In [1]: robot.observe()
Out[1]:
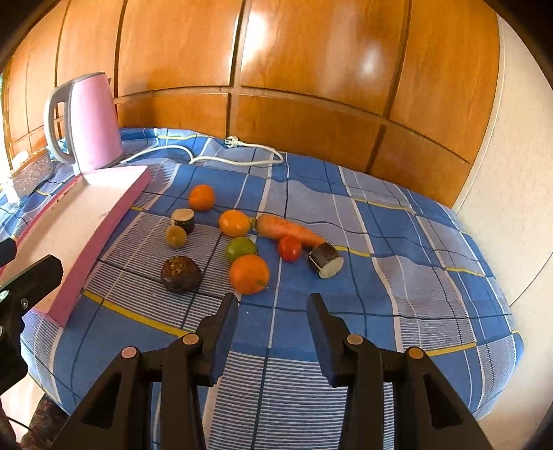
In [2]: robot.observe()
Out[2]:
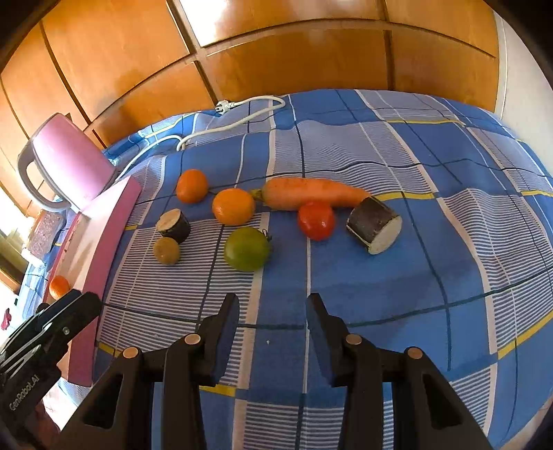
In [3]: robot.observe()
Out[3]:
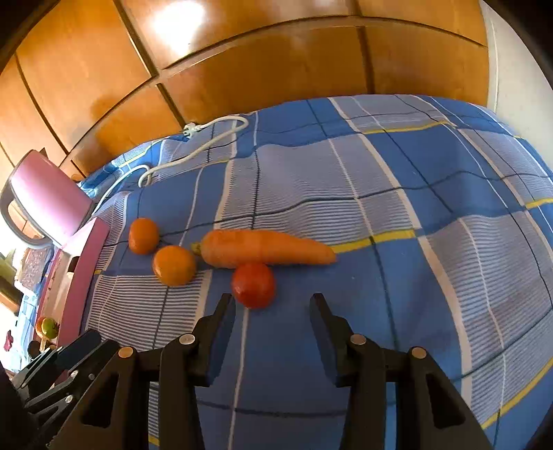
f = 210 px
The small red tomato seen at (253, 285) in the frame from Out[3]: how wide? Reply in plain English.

My estimate is 0.029 m.

